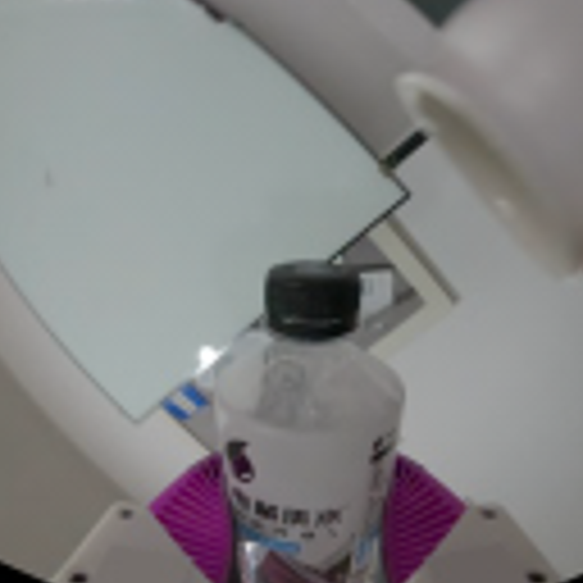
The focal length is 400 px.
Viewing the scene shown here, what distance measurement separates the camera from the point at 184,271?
71.8 centimetres

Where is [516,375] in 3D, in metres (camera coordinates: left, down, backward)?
(-0.695, 0.260, -1.073)

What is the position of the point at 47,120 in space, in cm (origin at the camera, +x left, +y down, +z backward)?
(52.3, -36.4, -67.2)

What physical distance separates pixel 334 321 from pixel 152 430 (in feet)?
5.088

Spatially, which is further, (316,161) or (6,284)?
(6,284)

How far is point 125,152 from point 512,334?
1093mm

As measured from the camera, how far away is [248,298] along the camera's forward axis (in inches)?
27.65

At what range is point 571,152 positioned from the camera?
6.3cm

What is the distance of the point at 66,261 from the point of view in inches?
31.96

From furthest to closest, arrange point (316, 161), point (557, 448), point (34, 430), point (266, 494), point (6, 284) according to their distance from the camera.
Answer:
1. point (34, 430)
2. point (6, 284)
3. point (557, 448)
4. point (316, 161)
5. point (266, 494)

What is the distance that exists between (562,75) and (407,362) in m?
1.140

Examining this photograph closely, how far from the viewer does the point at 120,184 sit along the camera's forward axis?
2.240 feet

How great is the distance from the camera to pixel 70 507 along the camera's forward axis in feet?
4.595

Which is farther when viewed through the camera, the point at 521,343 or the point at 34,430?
the point at 34,430

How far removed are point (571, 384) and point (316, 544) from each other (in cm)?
132.3

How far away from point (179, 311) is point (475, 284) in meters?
0.767

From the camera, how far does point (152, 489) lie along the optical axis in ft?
5.259

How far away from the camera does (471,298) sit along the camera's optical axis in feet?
3.371

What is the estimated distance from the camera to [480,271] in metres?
0.994

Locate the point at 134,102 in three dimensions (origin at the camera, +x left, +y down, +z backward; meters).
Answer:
(0.279, -0.332, -0.606)

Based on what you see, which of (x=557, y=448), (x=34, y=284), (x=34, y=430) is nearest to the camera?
(x=34, y=284)

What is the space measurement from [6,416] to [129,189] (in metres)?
1.462

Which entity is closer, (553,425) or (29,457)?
(553,425)
